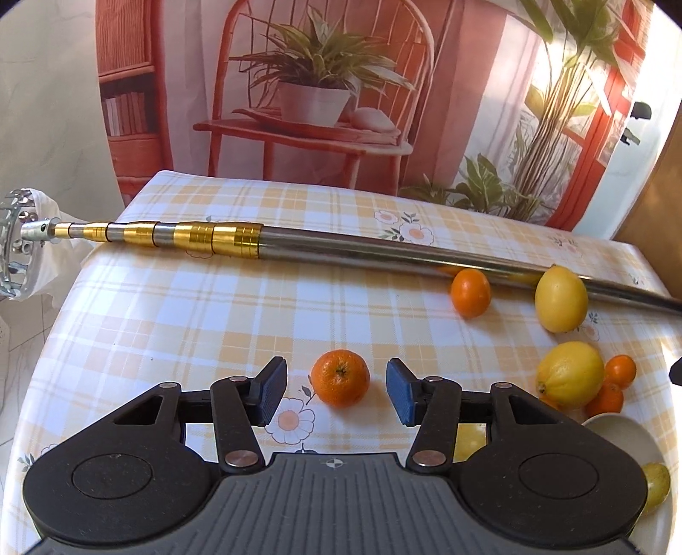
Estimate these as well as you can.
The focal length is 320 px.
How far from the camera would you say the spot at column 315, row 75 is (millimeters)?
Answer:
502
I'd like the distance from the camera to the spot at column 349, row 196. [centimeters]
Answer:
36.9
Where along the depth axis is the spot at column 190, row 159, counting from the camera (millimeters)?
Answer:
633
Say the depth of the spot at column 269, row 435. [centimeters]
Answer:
17.3
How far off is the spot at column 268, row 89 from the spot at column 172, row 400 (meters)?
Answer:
0.618
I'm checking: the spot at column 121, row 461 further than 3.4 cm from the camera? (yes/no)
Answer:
Yes.
